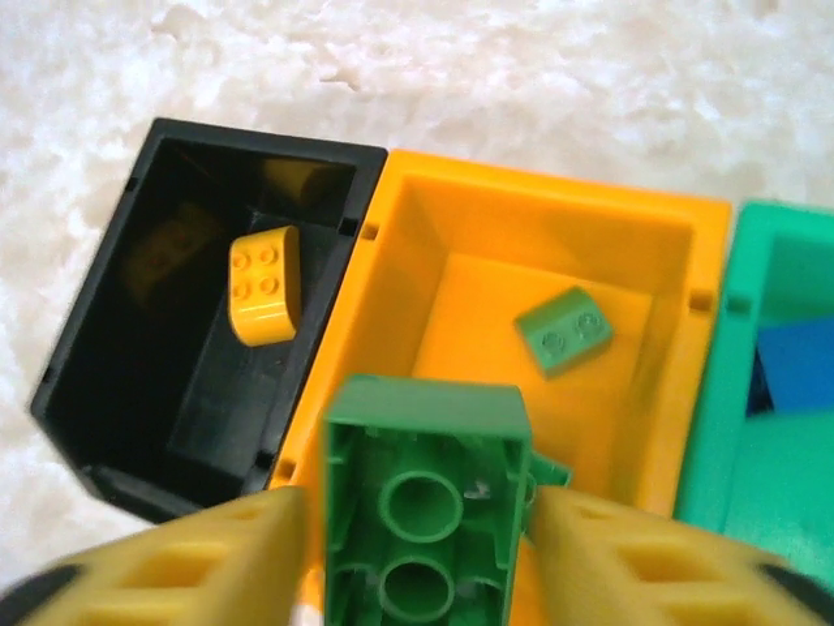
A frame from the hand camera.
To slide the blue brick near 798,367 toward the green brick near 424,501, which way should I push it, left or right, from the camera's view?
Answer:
Left.
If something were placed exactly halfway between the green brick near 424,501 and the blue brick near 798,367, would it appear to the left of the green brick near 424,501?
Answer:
No.
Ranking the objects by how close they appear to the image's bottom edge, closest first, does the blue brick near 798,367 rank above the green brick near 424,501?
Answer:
No.
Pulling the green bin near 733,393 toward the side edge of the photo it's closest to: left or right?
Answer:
Right.
